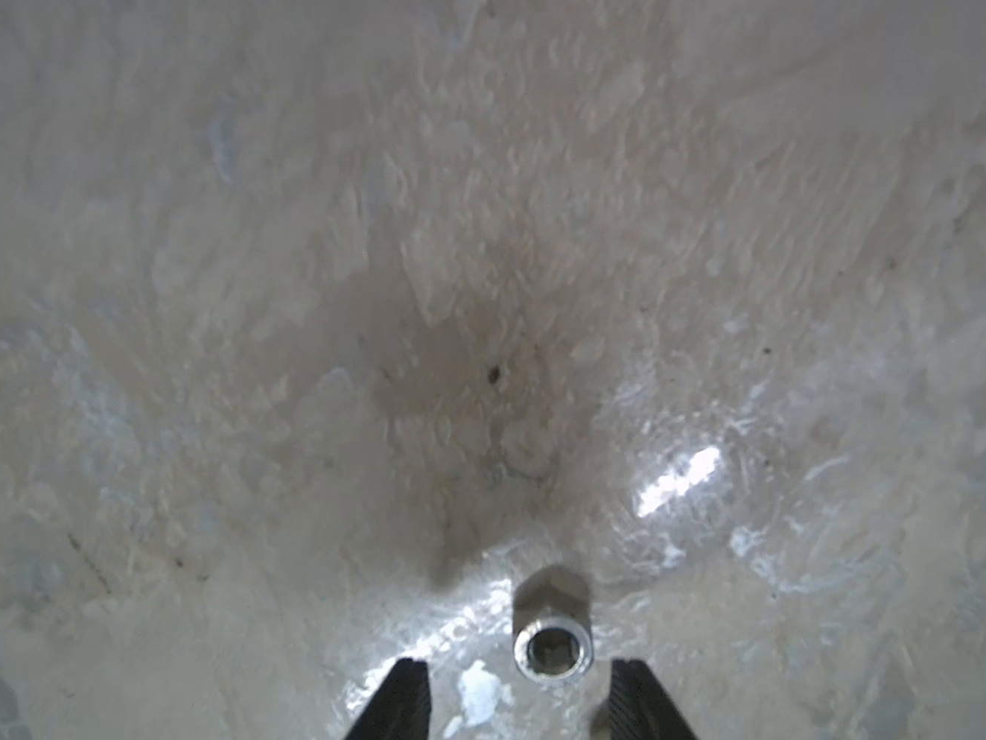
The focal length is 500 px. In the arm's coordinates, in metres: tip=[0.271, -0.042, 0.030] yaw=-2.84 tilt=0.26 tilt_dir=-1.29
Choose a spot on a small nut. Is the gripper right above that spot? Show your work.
Small nut: pixel (554, 648)
Spot straight below the gripper: (522, 643)
Gap right in the picture ≈ 0.007 m
Gap up in the picture ≈ -0.002 m
Picture right, in the arm's axes = (cos(yaw), sin(yaw)) = (cos(-2.84), sin(-2.84)) = (-0.955, -0.297)
Picture up, in the arm's axes = (-sin(yaw), cos(yaw)) = (0.297, -0.955)
Move = gap right × picture right + gap up × picture up = 0.007 × (-0.955, -0.297) + (-0.002) × (0.297, -0.955) = (-0.007, 0.000) m
Target = tip + move = (0.271, -0.042) + (-0.007, 0.000) = (0.264, -0.042) m
Distance to move = √((-0.007)² + 0.000²) = 0.007 m
Lined up (within 0.02 m)? 0.007 < 0.02, so yes
